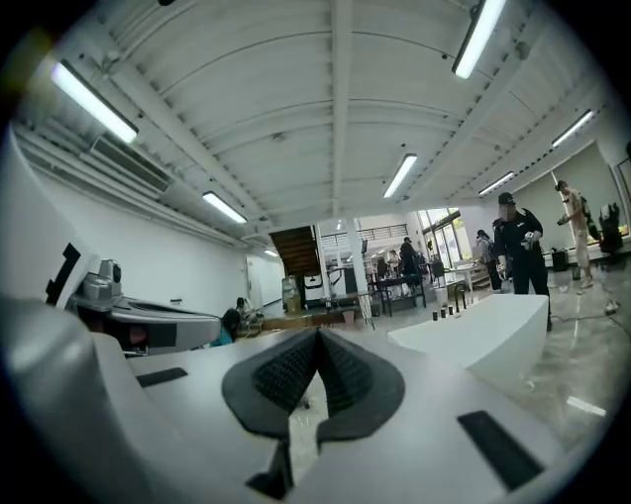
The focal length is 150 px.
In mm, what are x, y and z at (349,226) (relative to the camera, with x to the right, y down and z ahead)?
(857, -657, 3706)

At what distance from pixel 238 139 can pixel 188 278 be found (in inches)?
108.52

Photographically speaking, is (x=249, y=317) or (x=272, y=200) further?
(x=249, y=317)

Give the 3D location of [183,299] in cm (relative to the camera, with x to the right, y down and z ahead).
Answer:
(-257.2, 92.3, 229.6)

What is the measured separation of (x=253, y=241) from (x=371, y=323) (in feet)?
12.808

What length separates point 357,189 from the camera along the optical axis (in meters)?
2.872

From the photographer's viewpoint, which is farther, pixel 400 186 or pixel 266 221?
pixel 266 221

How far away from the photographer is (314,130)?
1513mm

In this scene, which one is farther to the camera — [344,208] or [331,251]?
[331,251]

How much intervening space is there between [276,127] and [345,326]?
12.037 ft

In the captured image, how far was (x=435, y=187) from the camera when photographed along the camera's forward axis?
2.748 metres

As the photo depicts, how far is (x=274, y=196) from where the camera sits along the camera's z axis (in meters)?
2.773

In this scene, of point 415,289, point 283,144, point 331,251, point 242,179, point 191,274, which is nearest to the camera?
point 283,144

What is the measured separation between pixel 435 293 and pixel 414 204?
2365 mm

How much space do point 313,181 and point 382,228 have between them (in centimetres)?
259.6

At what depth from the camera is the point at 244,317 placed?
3.483 meters

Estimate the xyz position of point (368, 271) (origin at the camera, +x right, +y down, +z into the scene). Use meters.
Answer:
(1.549, 0.577, 4.150)

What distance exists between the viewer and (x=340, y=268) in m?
4.011

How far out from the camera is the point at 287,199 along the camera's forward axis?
2.962 meters

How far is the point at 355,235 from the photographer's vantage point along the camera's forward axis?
11.996 feet

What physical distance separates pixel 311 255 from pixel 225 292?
2633 mm

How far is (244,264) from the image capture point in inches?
181.28

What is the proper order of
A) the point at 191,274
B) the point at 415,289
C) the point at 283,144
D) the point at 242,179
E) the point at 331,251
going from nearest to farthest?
1. the point at 283,144
2. the point at 242,179
3. the point at 191,274
4. the point at 415,289
5. the point at 331,251
